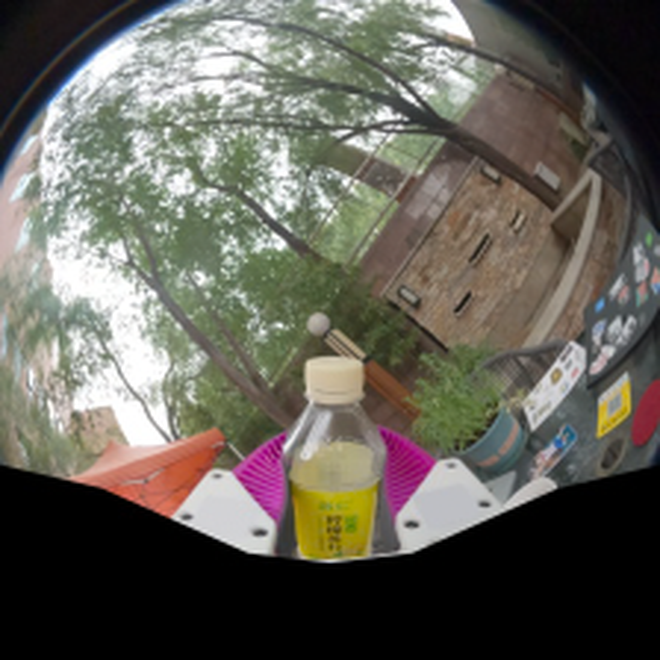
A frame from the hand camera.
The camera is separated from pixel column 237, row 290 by 3.22 meters.
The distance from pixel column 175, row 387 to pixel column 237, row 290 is 1.57 meters.
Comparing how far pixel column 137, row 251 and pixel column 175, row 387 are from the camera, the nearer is pixel column 137, row 251.
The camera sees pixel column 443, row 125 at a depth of 2.61 meters.
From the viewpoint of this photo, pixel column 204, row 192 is 2.72 meters away.
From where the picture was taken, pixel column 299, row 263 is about 3.30 meters away.
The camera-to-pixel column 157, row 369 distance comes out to 2.80 meters.
